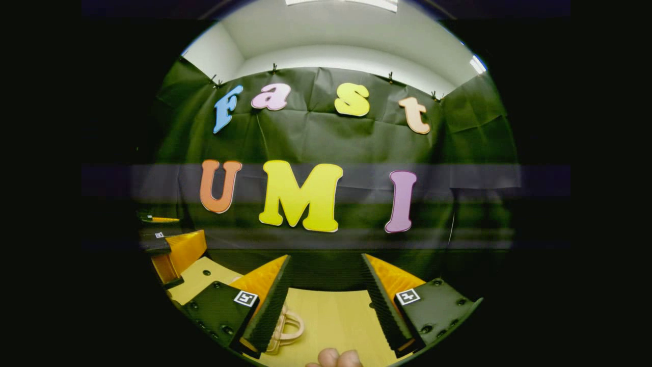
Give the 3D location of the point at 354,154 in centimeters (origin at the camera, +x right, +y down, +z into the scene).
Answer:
(14.6, -23.6, 74.7)

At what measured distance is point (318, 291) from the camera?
0.76 metres

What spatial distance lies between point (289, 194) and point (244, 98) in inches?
29.72

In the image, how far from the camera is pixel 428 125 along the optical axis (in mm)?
791

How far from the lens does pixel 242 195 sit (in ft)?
2.50

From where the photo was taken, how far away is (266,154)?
76.7 centimetres

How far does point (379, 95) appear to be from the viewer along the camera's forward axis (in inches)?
30.06

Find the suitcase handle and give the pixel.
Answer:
(288, 326)

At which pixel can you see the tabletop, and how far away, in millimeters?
(331, 316), 548 millimeters

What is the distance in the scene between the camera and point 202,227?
2.482 ft

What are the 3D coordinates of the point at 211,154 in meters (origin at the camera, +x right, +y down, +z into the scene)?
(-0.634, -0.288, 0.769)

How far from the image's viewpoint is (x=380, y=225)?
752 millimetres

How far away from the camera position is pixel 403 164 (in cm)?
75.5

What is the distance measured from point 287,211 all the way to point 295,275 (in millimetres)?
371

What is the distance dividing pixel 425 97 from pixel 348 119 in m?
0.72

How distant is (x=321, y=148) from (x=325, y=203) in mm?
292
